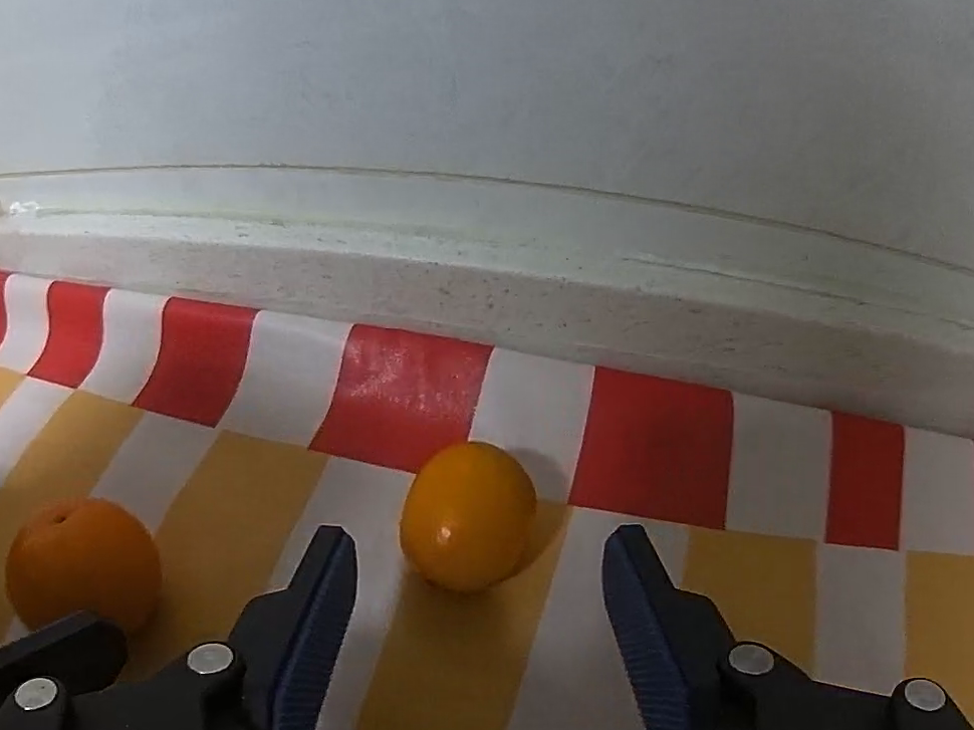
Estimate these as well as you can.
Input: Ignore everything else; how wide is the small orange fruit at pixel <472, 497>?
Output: Somewhere near 1.2 inches.
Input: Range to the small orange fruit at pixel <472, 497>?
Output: Roughly 5.3 inches from the viewpoint.
